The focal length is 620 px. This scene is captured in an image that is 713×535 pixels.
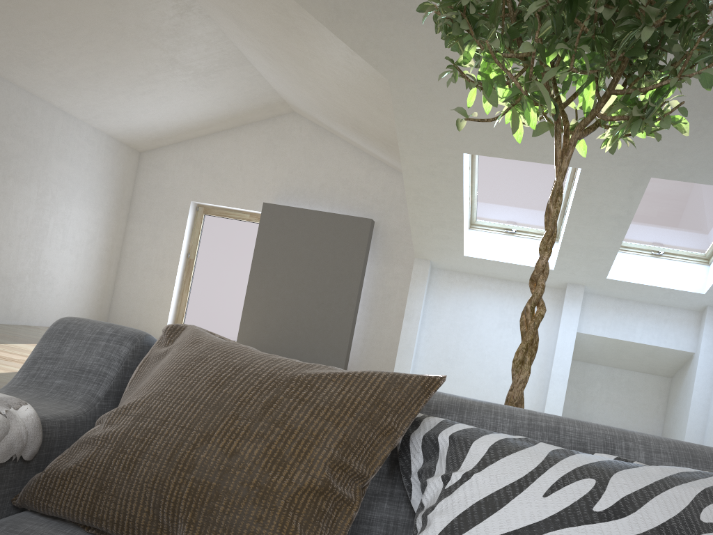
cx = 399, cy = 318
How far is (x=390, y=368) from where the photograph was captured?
863 centimetres

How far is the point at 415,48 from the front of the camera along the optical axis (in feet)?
15.2

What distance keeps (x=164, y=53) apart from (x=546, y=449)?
750 cm

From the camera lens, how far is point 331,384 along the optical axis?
945 mm

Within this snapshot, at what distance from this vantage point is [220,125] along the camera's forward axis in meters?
9.06

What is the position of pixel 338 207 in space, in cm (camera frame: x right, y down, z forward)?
(-87, -160, 888)

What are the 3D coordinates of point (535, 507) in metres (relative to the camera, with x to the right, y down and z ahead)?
(0.17, 0.24, 0.78)

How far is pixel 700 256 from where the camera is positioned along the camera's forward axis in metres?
6.80

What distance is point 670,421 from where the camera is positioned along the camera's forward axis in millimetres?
7643

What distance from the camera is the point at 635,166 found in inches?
206

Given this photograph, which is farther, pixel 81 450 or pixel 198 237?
pixel 198 237

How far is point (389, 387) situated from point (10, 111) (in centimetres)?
796

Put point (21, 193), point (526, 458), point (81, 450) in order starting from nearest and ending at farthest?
point (526, 458), point (81, 450), point (21, 193)

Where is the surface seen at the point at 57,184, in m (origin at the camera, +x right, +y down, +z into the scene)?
(-4.41, -1.73, 7.97)

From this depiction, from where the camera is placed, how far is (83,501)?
2.88ft

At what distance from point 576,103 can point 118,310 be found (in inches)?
294

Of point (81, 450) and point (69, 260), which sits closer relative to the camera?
point (81, 450)

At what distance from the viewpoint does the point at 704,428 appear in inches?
273

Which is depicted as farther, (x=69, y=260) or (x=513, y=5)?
(x=69, y=260)

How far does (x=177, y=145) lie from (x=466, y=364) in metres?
5.56

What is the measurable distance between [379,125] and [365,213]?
2203 mm

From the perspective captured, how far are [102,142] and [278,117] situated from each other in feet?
8.13

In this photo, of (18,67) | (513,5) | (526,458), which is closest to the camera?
(526,458)
